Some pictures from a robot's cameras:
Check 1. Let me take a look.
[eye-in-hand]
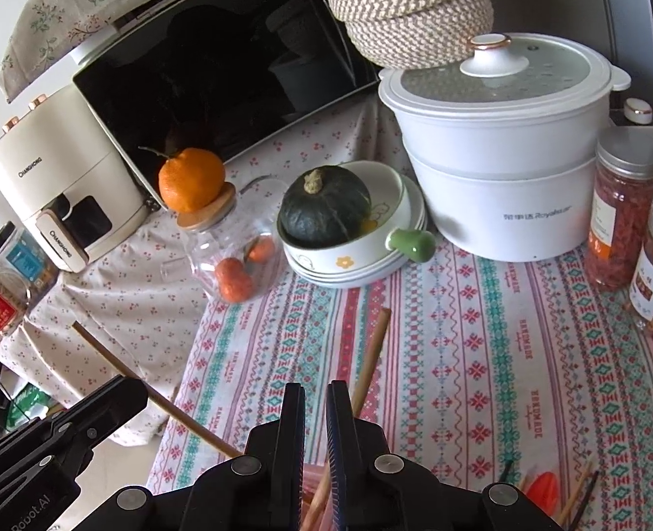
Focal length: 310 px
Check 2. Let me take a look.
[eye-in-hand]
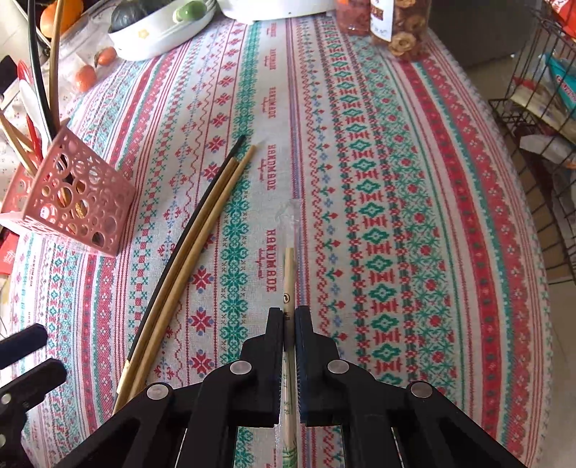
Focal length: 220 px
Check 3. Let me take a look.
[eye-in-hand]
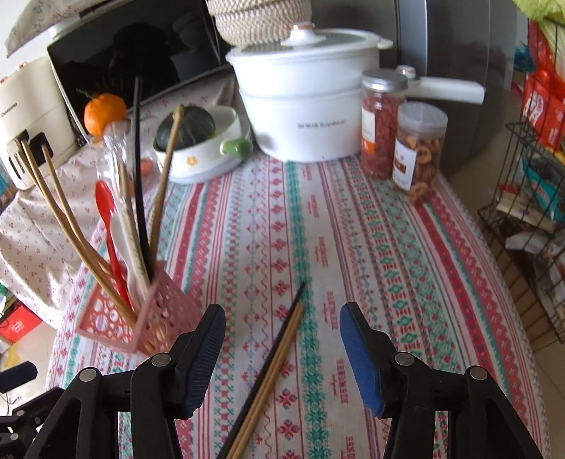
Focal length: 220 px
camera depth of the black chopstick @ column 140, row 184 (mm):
148
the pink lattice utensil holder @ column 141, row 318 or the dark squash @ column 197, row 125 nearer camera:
pink lattice utensil holder
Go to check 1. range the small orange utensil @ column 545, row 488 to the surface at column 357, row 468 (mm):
228
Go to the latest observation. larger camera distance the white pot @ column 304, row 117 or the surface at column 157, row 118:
surface at column 157, row 118
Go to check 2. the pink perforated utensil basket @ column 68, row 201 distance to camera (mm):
149
